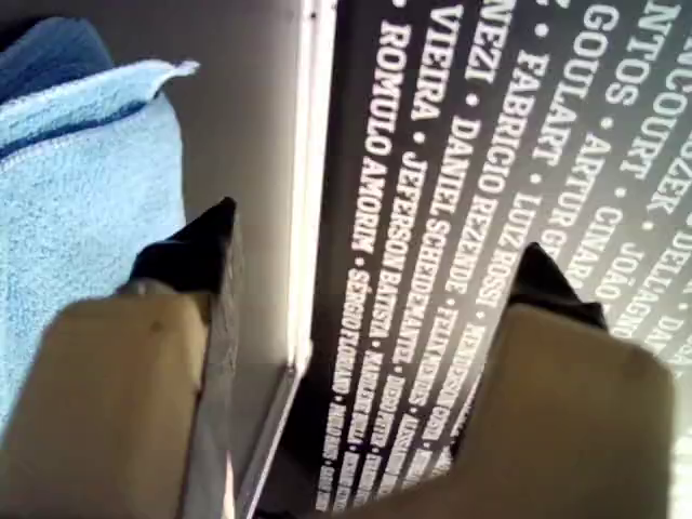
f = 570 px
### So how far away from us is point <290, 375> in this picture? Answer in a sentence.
The z-distance from the camera to point <290, 375> is 830 millimeters.

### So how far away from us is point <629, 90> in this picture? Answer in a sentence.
The z-distance from the camera to point <629, 90> is 522 millimeters.

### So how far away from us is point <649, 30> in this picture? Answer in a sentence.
The z-distance from the camera to point <649, 30> is 482 millimeters.

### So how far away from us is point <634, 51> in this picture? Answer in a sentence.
The z-distance from the camera to point <634, 51> is 497 millimeters.

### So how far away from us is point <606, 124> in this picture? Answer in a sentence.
The z-distance from the camera to point <606, 124> is 552 millimeters.

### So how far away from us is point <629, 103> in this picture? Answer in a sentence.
The z-distance from the camera to point <629, 103> is 531 millimeters.

